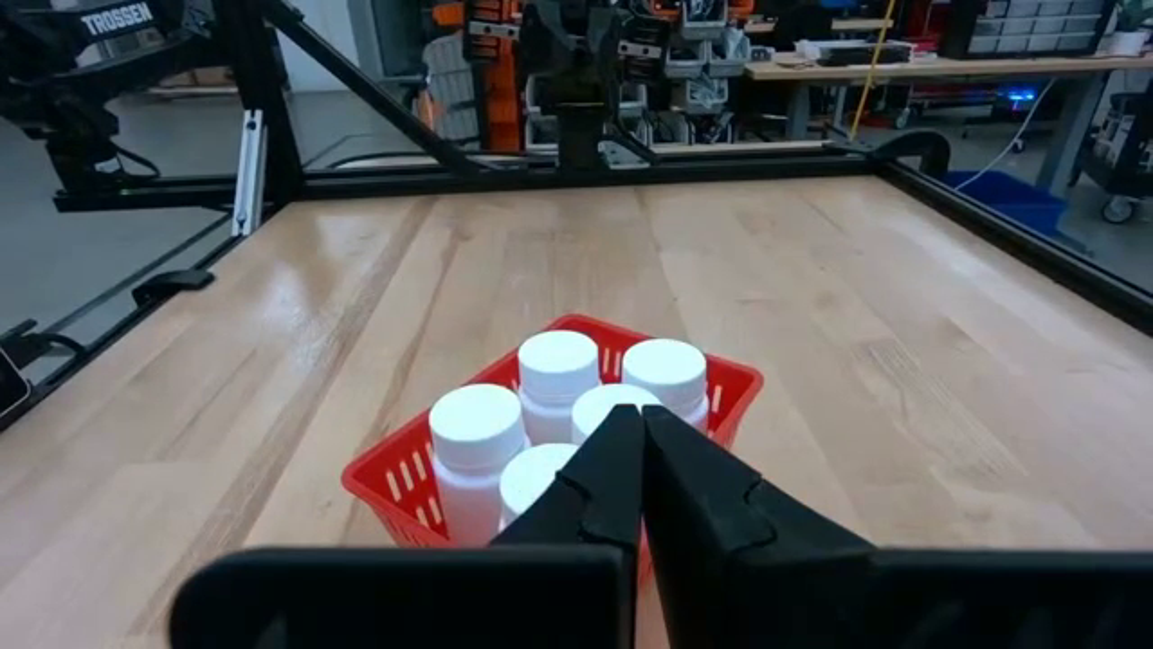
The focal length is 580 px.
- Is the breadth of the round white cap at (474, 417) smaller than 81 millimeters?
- Yes
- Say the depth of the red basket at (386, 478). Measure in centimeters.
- 23.5 centimeters
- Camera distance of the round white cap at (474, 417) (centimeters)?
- 22.2 centimeters
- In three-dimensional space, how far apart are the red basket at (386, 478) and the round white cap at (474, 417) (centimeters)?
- 4.8 centimeters
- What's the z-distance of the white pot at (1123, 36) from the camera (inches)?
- 86.4 inches
